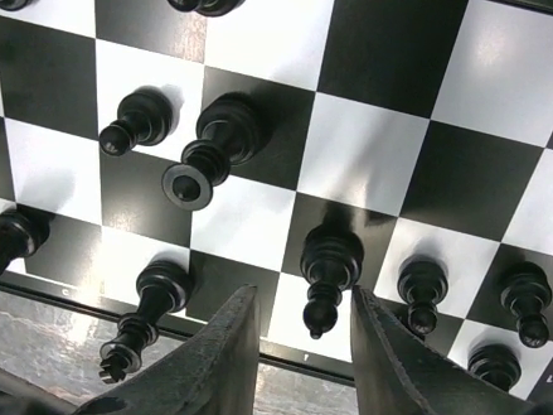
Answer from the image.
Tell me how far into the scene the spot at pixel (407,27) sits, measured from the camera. 13.5 centimetres
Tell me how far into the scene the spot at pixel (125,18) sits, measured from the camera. 15.1 centimetres
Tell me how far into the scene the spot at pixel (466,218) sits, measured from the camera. 15.7 centimetres
